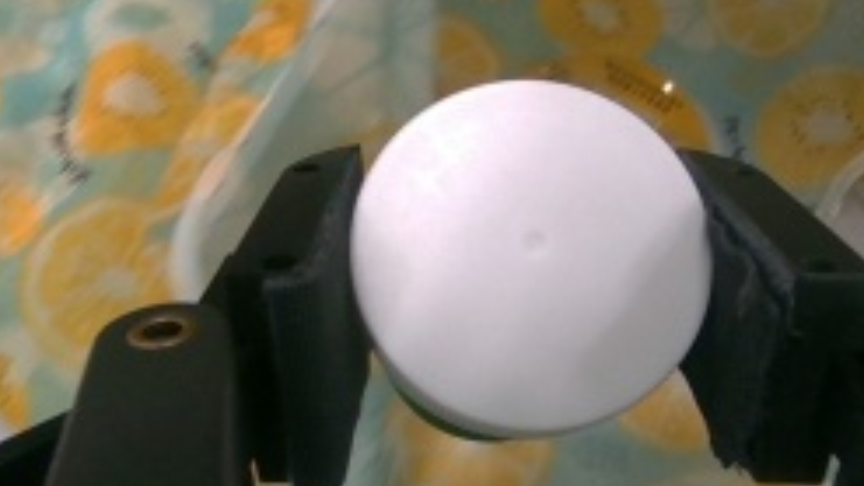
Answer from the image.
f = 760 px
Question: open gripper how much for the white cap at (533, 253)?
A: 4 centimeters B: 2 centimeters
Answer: A

